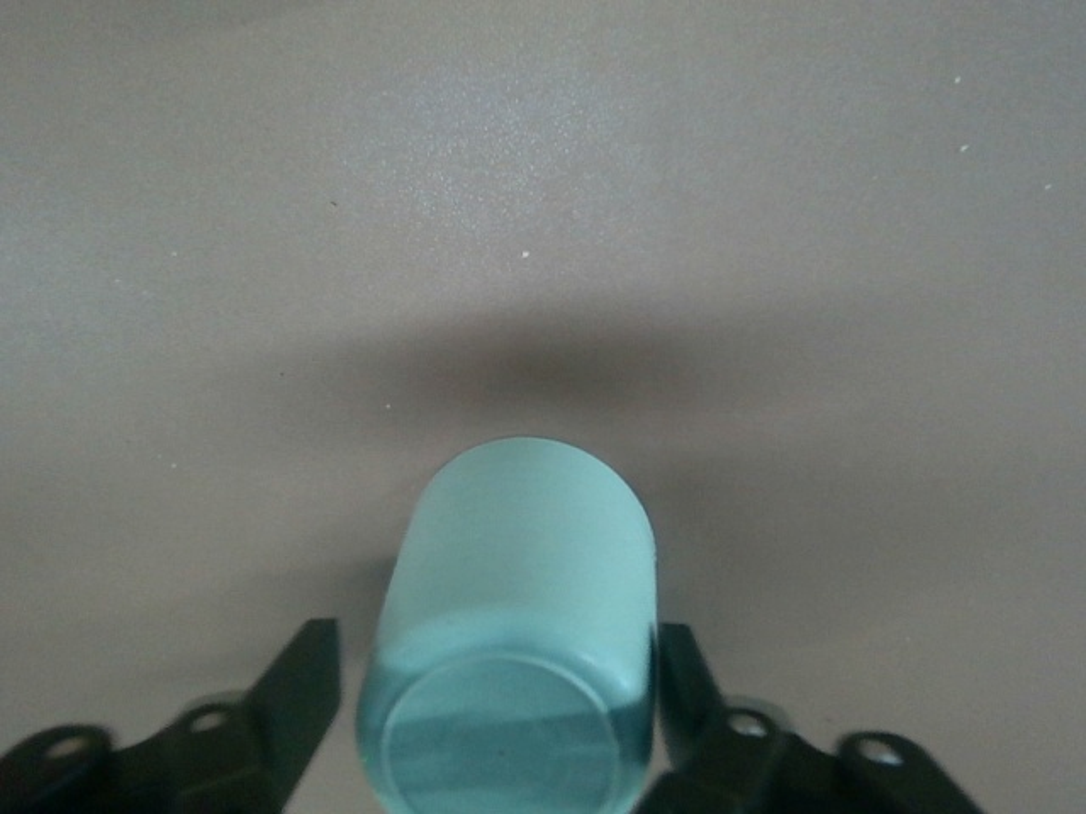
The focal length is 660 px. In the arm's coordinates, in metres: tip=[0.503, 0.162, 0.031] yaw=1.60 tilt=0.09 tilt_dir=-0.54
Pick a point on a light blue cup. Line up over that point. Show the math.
Light blue cup: at (506, 699)
Where the gripper would land: (504, 648)
Error right in the picture ≈ 0.006 m
Error up in the picture ≈ 0.018 m (as if seen from straight overhead; perspective puts the point's pixel below the landing spot)
Picture right, in the arm's axes = (cos(yaw), sin(yaw)) = (cos(1.60), sin(1.60)) = (-0.029, 1.000)
Picture up, in the arm's axes = (-sin(yaw), cos(yaw)) = (-1.000, -0.029)
Move = error right · picture right + error up · picture up = 0.006 · (-0.029, 1.000) + 0.018 · (-1.000, -0.029) = (-0.018, 0.005) m
Target = tip + move = (0.503, 0.162) + (-0.018, 0.005) = (0.485, 0.167) m
Distance to move = √((-0.018)² + 0.005²) = 0.019 m
Lined up already (within 0.02 m)? 0.019 < 0.02, so yes
